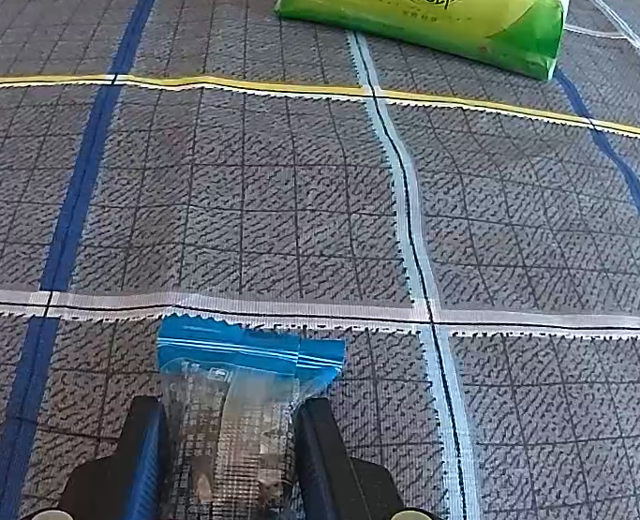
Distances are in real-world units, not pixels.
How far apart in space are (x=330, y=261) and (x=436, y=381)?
4.5 centimetres

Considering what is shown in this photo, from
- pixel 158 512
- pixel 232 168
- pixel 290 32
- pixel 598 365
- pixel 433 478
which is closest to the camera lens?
pixel 158 512

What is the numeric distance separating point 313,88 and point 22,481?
0.572 ft

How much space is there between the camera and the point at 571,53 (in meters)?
0.284

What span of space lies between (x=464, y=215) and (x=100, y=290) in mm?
114

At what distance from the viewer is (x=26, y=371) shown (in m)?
0.126

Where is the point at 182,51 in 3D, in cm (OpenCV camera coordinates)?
(-5.7, -9.0, 23.0)

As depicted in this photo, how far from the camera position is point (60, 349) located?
0.132 metres

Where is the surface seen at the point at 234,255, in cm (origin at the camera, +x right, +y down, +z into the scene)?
(-2.4, -0.1, 16.0)

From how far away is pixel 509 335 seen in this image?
154 mm

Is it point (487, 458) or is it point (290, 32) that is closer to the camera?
point (487, 458)

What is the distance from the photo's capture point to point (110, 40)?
0.764ft

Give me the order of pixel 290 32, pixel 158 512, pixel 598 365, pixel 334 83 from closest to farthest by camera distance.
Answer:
pixel 158 512
pixel 598 365
pixel 334 83
pixel 290 32

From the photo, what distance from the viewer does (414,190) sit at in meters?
0.188

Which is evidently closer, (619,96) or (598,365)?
(598,365)

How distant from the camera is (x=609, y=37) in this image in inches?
12.39

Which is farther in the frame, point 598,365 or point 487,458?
point 598,365

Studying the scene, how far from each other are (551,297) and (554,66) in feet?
0.442

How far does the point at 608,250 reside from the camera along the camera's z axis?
18.4 cm

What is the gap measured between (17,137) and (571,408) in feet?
0.655

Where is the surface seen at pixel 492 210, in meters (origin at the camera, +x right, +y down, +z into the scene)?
(0.058, -0.016, 0.187)

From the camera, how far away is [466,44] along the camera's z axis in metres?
0.244

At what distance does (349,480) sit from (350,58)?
0.195m
